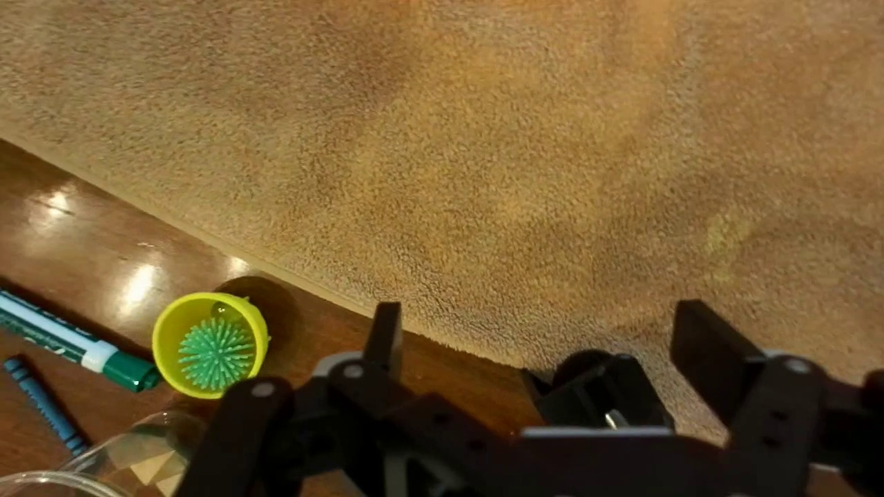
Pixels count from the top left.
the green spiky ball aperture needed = 38mm
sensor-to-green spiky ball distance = 272mm
